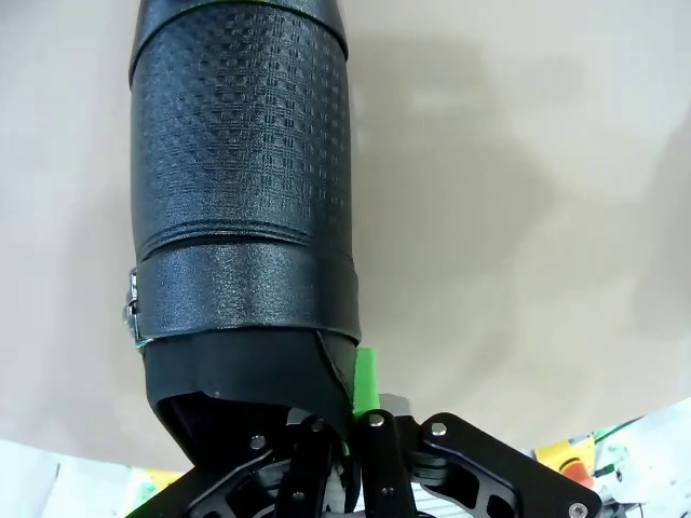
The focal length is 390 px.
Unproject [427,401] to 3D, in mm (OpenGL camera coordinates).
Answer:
(48, -83, -223)

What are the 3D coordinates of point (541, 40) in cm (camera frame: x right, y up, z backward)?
(8.7, 10.0, -13.9)

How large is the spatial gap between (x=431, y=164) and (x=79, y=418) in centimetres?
30.0

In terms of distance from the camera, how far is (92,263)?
181 millimetres

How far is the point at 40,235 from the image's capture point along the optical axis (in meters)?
0.173

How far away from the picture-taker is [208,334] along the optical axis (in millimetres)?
91

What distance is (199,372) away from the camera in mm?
90

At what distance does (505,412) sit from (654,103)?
0.209 metres

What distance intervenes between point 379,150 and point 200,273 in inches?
3.93

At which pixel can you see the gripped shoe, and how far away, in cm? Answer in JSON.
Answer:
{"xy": [242, 161], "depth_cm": 9.8}

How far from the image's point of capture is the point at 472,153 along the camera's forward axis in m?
0.162

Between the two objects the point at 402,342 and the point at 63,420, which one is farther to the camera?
the point at 63,420

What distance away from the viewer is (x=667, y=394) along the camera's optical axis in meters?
0.238

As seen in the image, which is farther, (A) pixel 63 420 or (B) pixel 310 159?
(A) pixel 63 420

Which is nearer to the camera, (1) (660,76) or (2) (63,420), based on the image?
(1) (660,76)

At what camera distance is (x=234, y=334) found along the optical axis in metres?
0.092

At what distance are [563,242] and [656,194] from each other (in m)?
0.070

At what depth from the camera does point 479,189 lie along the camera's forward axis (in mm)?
169
